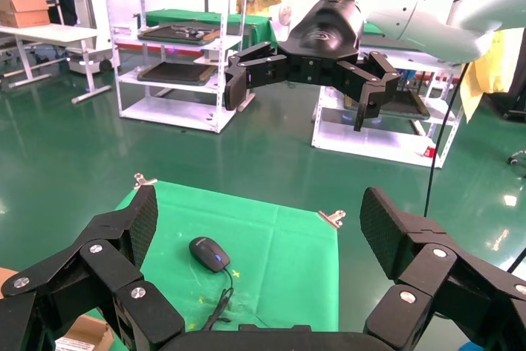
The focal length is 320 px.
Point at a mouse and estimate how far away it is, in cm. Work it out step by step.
Pixel: (206, 250)
Edge pixels: (200, 262), (218, 244)
Size in pixels = √((218 − 200)² + (262 − 244)²) = 25 px
True size ≈ 5.4 cm
Distance = focal length × true size / size in pixels = 320 × 5.4 / 25 = 69.1 cm
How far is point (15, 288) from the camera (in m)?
0.090
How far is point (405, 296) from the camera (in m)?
0.084
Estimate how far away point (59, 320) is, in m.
0.099
